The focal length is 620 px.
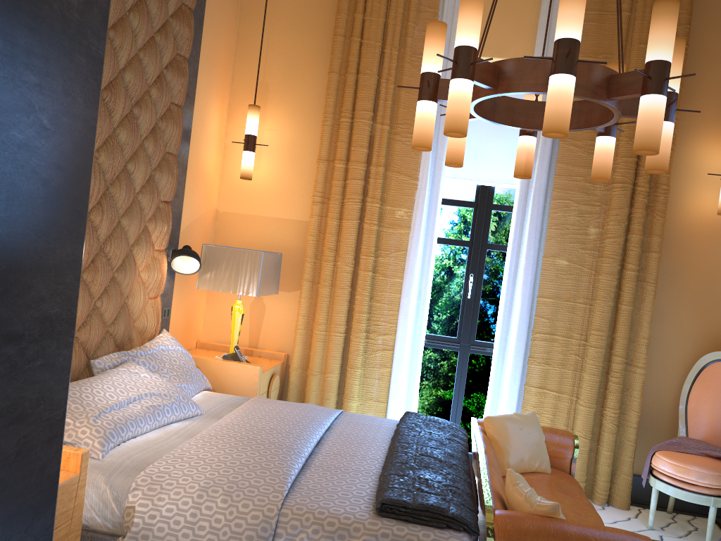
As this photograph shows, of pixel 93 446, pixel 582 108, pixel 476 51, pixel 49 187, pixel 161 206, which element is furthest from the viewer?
pixel 161 206

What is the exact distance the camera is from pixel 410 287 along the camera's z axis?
4.41 meters

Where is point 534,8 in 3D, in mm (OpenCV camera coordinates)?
(1234, -1945, 4420)

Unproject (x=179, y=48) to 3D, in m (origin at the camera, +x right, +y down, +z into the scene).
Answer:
(-1.07, -1.39, 3.71)

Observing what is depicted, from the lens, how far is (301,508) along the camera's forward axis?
2.26 m

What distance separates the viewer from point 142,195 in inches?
137

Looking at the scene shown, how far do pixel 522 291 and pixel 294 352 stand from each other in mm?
1667

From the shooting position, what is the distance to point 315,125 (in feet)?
15.3

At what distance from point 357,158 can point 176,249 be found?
1384 mm

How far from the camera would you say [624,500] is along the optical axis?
4.17m

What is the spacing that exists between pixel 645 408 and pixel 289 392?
2.51m

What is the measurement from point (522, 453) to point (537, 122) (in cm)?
174

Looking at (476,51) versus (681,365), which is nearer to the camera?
(476,51)

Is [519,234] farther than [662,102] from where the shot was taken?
Yes

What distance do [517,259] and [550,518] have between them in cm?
242

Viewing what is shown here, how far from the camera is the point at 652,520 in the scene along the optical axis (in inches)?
153

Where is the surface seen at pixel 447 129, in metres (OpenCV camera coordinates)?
(0.32, -0.57, 2.29)

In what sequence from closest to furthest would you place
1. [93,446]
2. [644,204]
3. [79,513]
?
[79,513] → [93,446] → [644,204]

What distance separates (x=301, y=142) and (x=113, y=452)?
279 cm

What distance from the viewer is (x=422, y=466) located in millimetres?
2668

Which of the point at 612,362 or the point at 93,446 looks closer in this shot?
the point at 93,446

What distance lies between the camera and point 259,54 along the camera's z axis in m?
4.71

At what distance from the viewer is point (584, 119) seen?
9.05ft
